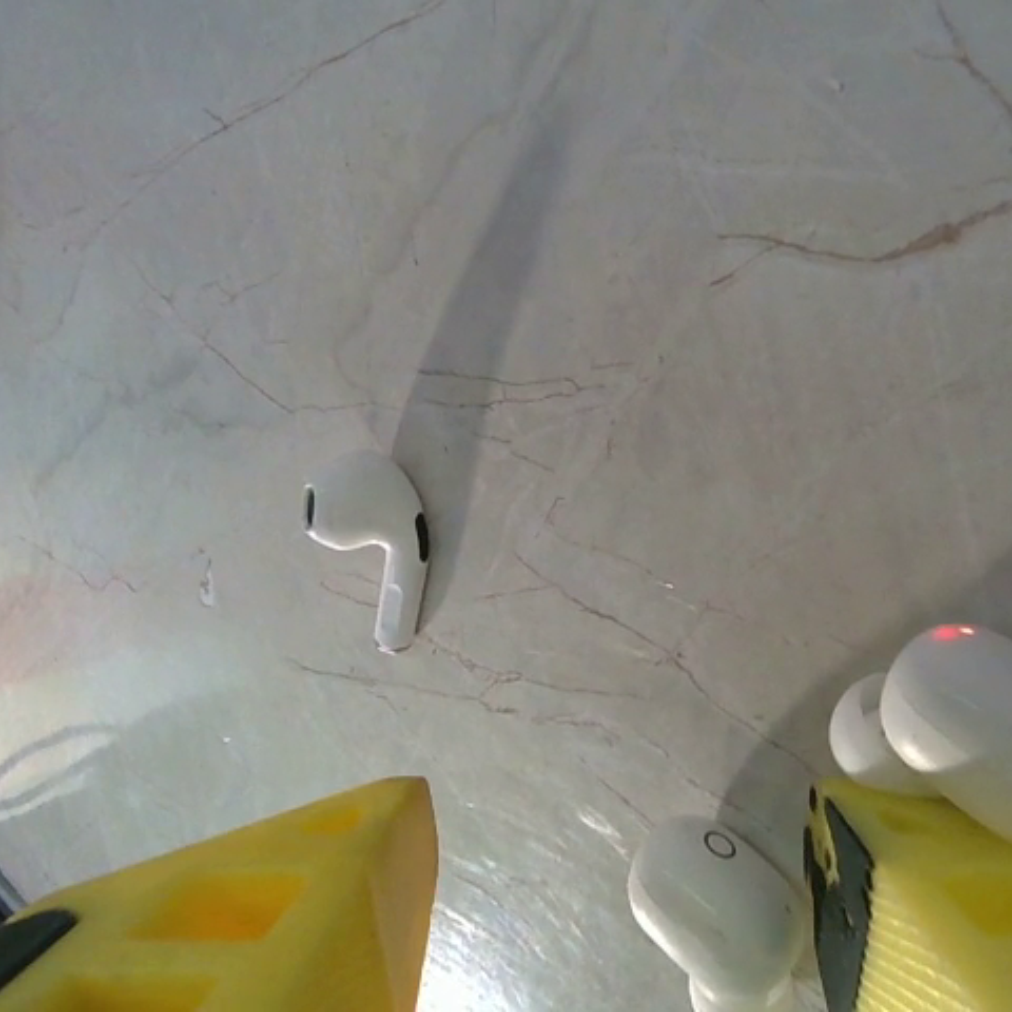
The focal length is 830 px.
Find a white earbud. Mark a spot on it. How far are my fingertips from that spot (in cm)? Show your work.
Where the fingertips would meet: at (619, 821), depth: about 9.3 cm
White earbud: at (711, 901), depth: about 9.6 cm
Ahead = object depth - fingertip depth = 9.6 - 9.3 = 0.3 cm
Right of the fingertips: about 1.1 cm
Down from the fingertips: about 1.0 cm
Straight-line distance = sqrt(ahead^2 + right^2 + down^2) = sqrt(0.3^2 + 1.1^2 + 1.0^2) = 1.5 cm
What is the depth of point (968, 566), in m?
0.081
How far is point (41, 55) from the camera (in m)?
0.183
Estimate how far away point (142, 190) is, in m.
0.166
